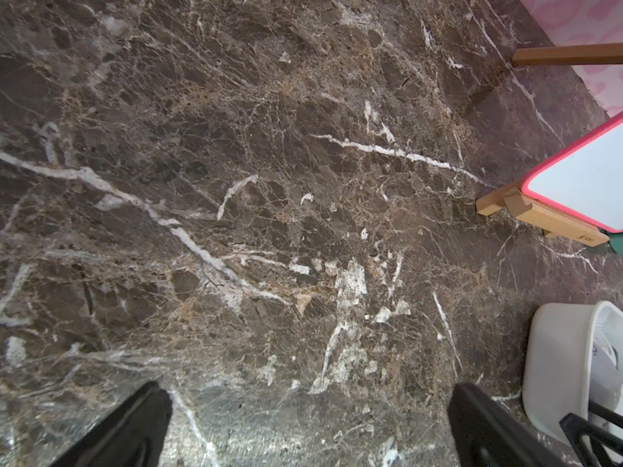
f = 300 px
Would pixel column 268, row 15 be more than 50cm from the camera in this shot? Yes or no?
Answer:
No.
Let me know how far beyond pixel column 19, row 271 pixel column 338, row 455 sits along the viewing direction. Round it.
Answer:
9cm.
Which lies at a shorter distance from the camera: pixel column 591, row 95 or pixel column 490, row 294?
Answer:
Pixel column 490, row 294.
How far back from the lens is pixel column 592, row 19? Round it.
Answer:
45cm.
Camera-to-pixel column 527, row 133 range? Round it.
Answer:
41cm.
